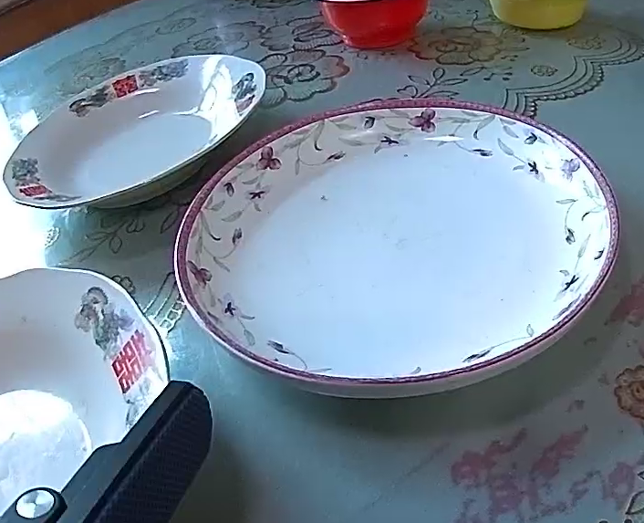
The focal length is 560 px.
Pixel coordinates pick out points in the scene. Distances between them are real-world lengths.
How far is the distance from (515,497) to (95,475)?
0.145 m

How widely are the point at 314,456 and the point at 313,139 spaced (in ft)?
0.646

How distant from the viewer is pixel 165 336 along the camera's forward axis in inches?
10.51

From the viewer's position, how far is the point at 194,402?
114mm

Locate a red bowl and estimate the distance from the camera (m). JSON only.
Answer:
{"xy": [373, 5], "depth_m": 0.441}

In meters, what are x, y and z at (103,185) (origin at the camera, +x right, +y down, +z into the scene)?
(-0.154, -0.049, 0.368)

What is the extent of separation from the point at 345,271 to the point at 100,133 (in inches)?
10.26

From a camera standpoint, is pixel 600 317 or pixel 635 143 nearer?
pixel 600 317

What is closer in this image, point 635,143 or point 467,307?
point 467,307

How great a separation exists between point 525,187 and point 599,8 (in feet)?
1.225

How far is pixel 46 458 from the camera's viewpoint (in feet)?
0.690

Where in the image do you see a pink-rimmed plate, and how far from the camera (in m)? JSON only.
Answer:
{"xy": [398, 245], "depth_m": 0.274}

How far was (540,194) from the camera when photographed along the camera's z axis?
27.6 centimetres

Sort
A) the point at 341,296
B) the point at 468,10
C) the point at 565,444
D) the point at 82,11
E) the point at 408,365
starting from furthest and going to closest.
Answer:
the point at 82,11, the point at 468,10, the point at 341,296, the point at 408,365, the point at 565,444

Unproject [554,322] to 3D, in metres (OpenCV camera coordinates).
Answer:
(0.088, 0.025, 0.201)

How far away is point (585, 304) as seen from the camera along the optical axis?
0.625 ft

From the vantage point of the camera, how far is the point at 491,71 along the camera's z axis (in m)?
0.416

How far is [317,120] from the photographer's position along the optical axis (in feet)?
1.107

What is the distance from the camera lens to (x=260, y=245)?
0.956 ft
